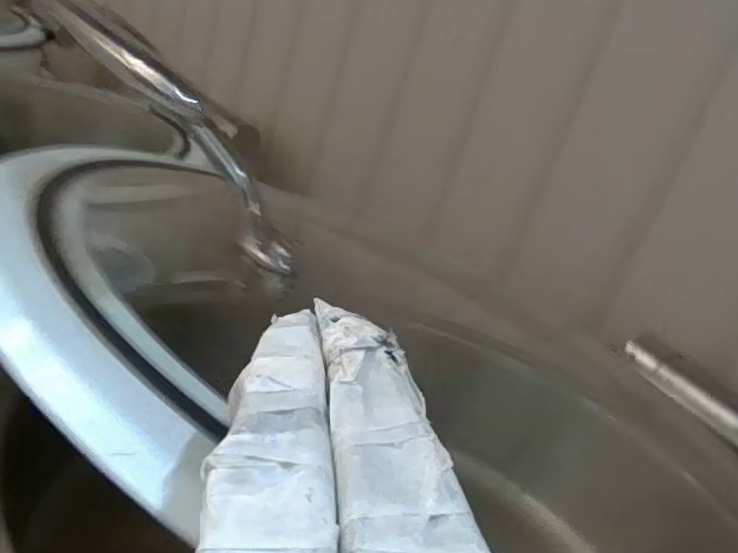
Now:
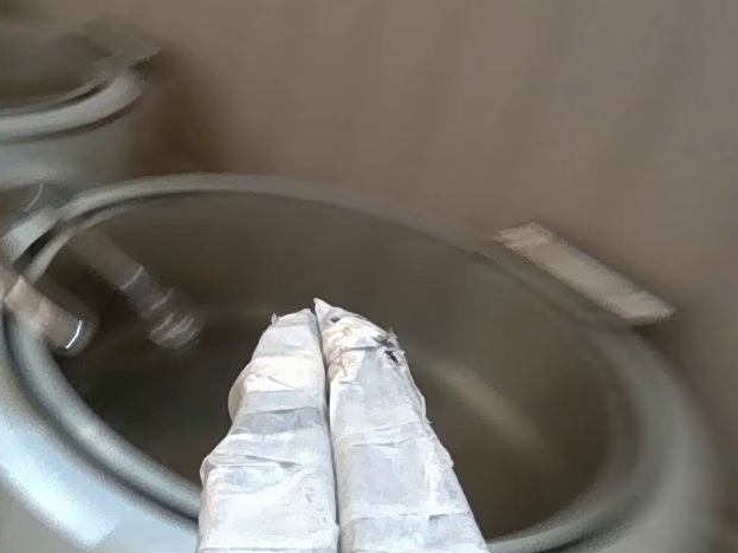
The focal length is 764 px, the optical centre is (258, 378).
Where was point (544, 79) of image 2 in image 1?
[664, 182]
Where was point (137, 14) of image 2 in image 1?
[229, 91]
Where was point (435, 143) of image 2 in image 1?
[532, 242]
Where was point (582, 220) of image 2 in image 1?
[701, 342]
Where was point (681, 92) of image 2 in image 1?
out of view
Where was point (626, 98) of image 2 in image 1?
out of view
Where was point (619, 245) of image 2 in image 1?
out of view
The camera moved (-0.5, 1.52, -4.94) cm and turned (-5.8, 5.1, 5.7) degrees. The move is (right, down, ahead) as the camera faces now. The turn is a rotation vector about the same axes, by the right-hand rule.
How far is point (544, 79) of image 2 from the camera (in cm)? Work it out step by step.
Match in image 1: (664, 182)
Lens distortion: small
Corrected for the turn = (664, 182) rotated by (5.8, -5.1, -5.7) degrees = (568, 71)
Disparity in x = 568 − 544 = 24 px
Pixels from centre = 568 − 258 = 310 px
Depth = (focal length × move right − pixels from centre × move ahead) ÷ disparity = (764 × (-0.5) − 310 × (-4.94)) ÷ 24 = (-382 − (-1531.4)) ÷ 24 = 1149.4 ÷ 24 = 47.9 cm
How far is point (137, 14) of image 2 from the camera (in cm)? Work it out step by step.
Match in image 1: (229, 91)
Lens distortion: small
Corrected for the turn = (229, 91) rotated by (5.8, -5.1, -5.7) degrees = (124, 4)
Disparity in x = 124 − 137 = -13 px
Pixels from centre = 124 − 258 = -134 px
Depth = (focal length × move right − pixels from centre × move ahead) ÷ disparity = (764 × (-0.5) − (-134) × (-4.94)) ÷ (-13) = (-382 − 661.96) ÷ (-13) = -1043.96 ÷ (-13) = 80.3 cm
